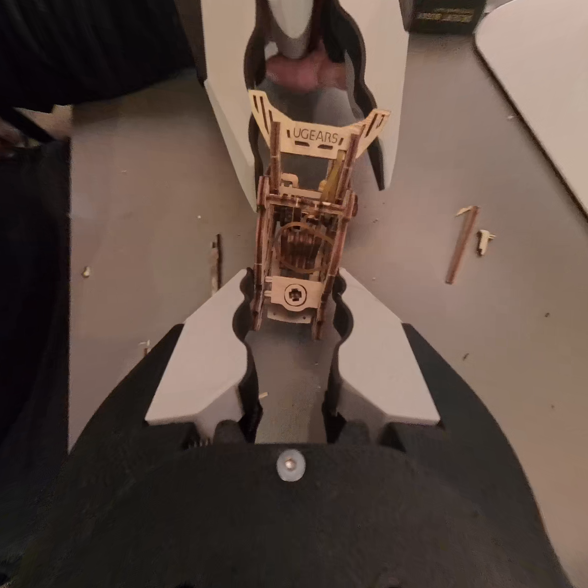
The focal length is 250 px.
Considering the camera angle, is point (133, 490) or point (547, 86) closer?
point (133, 490)

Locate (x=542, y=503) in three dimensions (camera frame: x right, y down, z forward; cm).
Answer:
(12.5, 10.5, 12.4)

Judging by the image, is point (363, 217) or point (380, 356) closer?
point (380, 356)

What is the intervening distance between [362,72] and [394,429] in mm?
148

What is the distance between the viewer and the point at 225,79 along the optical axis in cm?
11.8

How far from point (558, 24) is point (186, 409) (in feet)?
1.07

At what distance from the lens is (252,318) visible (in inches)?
5.54

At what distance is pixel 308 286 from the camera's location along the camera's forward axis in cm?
12.9

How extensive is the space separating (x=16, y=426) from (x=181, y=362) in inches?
9.74

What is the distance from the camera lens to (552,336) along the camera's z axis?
13.8cm

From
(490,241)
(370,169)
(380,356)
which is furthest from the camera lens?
(370,169)

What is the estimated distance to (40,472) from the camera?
19.4 cm

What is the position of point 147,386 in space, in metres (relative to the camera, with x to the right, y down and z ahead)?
(-0.040, 0.026, 0.068)

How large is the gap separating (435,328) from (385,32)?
0.15 metres

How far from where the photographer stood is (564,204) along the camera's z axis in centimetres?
15.2

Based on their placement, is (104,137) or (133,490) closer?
(133,490)

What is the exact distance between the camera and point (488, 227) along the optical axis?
159mm

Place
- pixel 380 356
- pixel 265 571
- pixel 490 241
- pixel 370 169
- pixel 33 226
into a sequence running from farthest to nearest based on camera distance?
1. pixel 33 226
2. pixel 370 169
3. pixel 490 241
4. pixel 380 356
5. pixel 265 571

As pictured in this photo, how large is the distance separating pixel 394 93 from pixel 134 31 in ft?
0.80

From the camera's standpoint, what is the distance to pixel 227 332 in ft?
0.29

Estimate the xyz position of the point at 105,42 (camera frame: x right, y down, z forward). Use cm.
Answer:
(-16.5, -22.0, 21.7)

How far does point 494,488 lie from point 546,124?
22.5cm

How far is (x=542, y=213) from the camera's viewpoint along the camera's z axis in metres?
0.15
